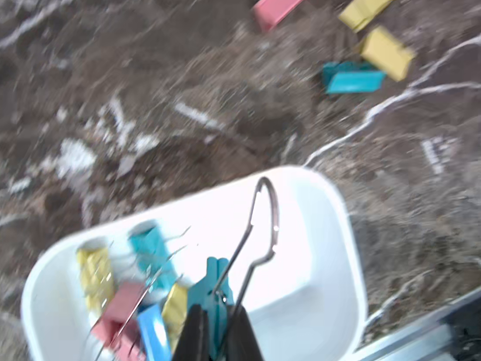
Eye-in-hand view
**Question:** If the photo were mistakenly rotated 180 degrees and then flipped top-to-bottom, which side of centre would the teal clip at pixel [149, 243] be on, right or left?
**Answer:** Right

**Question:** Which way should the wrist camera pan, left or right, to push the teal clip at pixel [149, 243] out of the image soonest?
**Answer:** Right

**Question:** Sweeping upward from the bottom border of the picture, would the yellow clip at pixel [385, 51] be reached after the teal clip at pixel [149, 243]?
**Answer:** Yes

